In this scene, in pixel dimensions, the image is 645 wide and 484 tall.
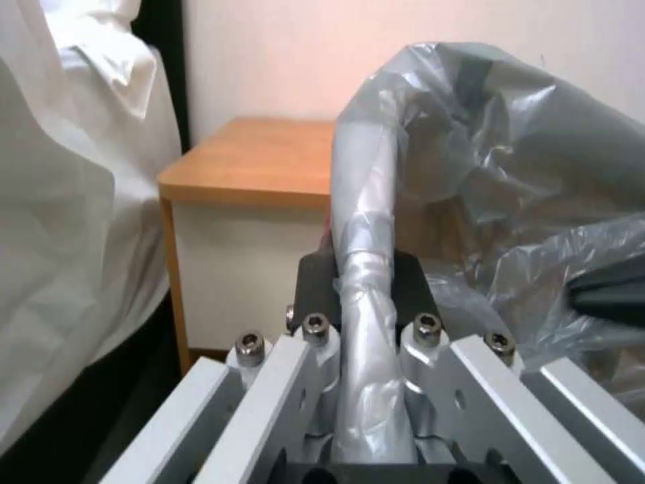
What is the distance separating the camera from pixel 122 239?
0.37 metres

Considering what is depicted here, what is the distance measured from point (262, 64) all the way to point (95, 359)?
1.450 feet

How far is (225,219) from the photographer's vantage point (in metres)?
0.34

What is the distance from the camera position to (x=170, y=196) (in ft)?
1.05

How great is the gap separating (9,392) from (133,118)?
0.896 ft

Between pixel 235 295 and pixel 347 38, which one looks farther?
pixel 347 38

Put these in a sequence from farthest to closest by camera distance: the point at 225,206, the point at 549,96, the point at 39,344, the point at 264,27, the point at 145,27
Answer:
the point at 264,27 > the point at 145,27 > the point at 225,206 > the point at 39,344 > the point at 549,96

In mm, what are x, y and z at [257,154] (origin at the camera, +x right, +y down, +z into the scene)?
(-82, -83, 416)

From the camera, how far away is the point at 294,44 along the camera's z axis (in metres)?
0.58

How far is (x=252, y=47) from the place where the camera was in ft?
1.93

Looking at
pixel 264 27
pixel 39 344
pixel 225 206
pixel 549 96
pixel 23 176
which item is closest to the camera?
pixel 549 96

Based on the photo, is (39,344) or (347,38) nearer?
(39,344)

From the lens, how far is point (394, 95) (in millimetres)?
103

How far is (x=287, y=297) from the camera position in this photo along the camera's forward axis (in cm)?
36.9

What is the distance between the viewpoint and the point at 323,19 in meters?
0.57

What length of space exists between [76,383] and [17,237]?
0.619 ft

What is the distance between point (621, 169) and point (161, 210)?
1.165 feet

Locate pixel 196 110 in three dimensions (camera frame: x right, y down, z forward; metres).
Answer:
(-0.238, -0.187, 0.623)

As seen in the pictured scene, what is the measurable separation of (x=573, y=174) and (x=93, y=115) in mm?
409

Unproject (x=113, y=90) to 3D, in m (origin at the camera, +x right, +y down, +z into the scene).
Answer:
(-0.233, -0.127, 0.364)

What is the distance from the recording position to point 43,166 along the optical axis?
16.3 cm

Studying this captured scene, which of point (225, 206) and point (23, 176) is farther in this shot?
point (225, 206)
